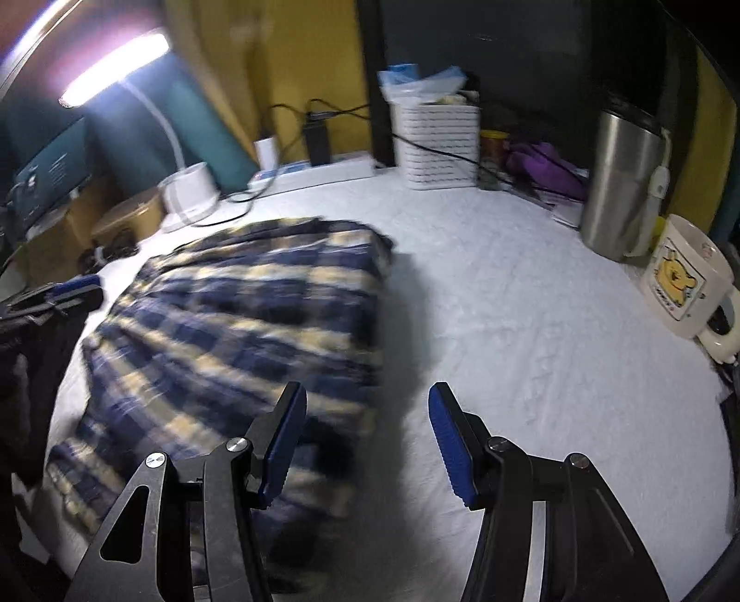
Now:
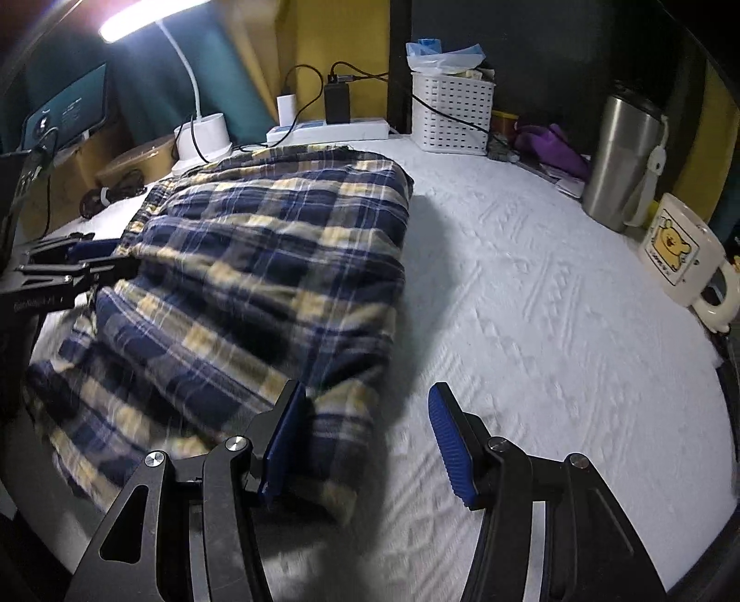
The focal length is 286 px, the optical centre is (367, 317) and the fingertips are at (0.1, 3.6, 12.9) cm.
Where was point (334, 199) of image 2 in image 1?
[305, 292]
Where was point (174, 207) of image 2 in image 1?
[160, 292]
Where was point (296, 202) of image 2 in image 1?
[269, 293]
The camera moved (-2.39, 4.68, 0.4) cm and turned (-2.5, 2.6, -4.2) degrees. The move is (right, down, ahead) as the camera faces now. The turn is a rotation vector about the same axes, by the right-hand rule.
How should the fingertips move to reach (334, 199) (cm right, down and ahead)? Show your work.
Same point in image 1: (305, 292)
Lens distortion: too large to triangulate
Depth by eye ~ 16.4 cm
Right of the camera ~ -2.1 cm
Down from the camera ~ -7.2 cm
Offset = (right, down, depth) - fingertips = (-2.1, -7.2, 16.4) - (0.1, 3.6, 12.9) = (-2.2, -10.8, 3.5) cm
Between the fingers? no
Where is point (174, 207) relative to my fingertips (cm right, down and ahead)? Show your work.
Same point in image 1: (160, 292)
Lens distortion: too large to triangulate
Depth by eye ~ 17.4 cm
Right of the camera ~ -15.2 cm
Down from the camera ~ -8.7 cm
Offset = (right, down, depth) - fingertips = (-15.2, -8.7, 17.4) - (0.1, 3.6, 12.9) = (-15.3, -12.3, 4.5) cm
Between the fingers? no
